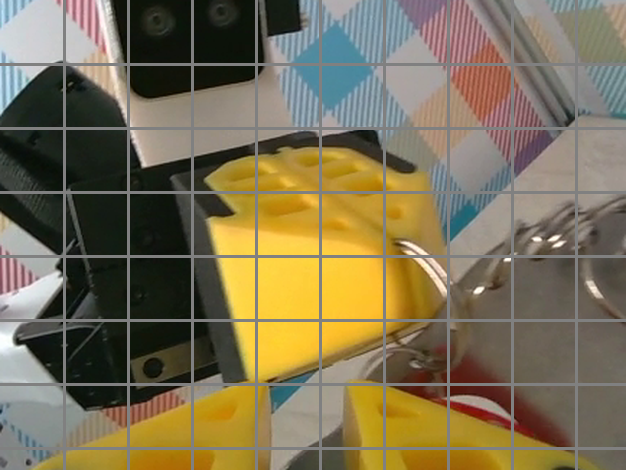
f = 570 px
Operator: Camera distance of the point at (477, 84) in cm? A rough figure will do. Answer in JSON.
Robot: {"result_cm": 85}
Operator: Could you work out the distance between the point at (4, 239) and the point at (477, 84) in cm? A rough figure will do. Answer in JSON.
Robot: {"result_cm": 70}
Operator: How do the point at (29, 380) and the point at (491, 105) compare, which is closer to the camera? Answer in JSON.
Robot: {"result": "point at (29, 380)"}
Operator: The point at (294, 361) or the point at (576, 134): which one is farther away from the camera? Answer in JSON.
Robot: {"result": "point at (576, 134)"}
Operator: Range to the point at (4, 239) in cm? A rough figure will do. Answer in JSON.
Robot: {"result_cm": 71}
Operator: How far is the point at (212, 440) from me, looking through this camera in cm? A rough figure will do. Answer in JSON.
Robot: {"result_cm": 7}
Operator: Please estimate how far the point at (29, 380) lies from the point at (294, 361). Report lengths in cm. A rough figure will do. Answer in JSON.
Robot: {"result_cm": 25}
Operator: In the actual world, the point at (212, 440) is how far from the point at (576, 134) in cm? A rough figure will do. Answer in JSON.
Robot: {"result_cm": 86}
